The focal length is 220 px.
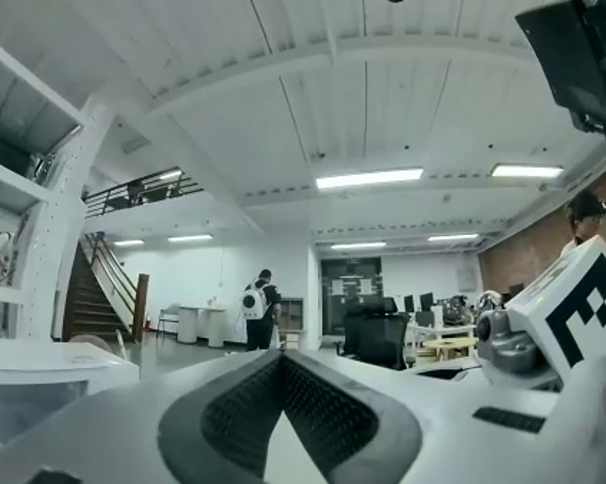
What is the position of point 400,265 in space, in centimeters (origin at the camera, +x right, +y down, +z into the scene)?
(249.0, 59.2, 533.6)

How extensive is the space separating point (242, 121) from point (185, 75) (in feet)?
2.306

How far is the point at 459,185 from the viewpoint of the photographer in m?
2.882

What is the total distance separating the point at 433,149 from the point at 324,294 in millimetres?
4273

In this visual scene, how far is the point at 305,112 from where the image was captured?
1.922m

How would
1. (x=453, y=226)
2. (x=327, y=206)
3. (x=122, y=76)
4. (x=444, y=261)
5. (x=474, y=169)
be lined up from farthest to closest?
(x=444, y=261), (x=453, y=226), (x=327, y=206), (x=474, y=169), (x=122, y=76)

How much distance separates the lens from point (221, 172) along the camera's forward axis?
2774 mm

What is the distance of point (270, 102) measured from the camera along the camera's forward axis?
1.791 meters

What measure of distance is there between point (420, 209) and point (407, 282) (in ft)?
6.822

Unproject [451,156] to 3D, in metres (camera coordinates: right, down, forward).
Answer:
(1.931, -1.091, 2.450)

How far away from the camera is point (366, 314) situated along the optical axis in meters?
2.312

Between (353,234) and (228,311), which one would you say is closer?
(228,311)

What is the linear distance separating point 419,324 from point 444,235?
2.269 metres

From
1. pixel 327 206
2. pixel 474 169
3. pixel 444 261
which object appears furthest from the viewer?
pixel 444 261

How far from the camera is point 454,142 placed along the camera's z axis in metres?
2.209

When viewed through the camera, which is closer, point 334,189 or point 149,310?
point 334,189

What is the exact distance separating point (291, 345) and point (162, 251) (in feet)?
11.790

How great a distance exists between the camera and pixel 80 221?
2188 mm

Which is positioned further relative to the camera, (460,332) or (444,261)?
(444,261)

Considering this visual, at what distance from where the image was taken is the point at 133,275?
4252mm

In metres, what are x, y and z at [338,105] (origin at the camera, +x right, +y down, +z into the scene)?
(0.344, -1.239, 1.787)

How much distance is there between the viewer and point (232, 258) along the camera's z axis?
4.326 m

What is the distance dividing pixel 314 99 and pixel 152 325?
5.081 metres
